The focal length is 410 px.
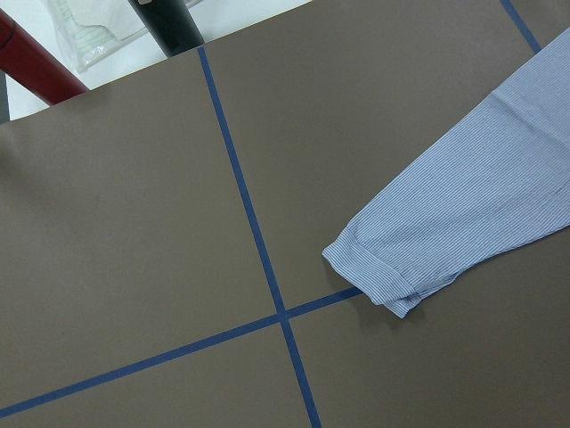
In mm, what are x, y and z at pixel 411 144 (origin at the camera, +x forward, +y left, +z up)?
(501, -153, 86)

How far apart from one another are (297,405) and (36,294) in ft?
1.172

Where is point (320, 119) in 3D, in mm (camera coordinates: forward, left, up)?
(531, -44, 125)

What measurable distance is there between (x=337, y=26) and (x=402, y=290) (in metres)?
0.364

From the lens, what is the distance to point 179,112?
0.569m

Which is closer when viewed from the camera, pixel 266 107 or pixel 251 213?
pixel 251 213

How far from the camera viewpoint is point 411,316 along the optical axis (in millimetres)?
447

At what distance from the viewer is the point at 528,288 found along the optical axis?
1.429ft

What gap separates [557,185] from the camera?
0.459 m

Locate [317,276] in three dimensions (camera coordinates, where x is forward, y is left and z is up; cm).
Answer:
(47.6, -3.7, -6.9)

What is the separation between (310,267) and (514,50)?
370mm

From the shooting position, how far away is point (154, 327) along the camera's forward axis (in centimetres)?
49.0

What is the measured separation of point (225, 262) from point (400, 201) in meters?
0.218

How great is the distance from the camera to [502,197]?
0.461 metres

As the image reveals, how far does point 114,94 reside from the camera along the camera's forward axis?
0.596m

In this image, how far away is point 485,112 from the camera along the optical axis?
0.495 metres

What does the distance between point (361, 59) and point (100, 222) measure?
0.403 meters

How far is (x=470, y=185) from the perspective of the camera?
1.554ft

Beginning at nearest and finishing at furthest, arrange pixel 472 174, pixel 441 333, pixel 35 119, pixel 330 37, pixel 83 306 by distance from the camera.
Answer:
pixel 441 333
pixel 472 174
pixel 83 306
pixel 330 37
pixel 35 119

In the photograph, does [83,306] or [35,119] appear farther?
[35,119]

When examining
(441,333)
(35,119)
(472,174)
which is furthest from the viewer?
(35,119)

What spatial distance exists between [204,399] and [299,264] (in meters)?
0.183
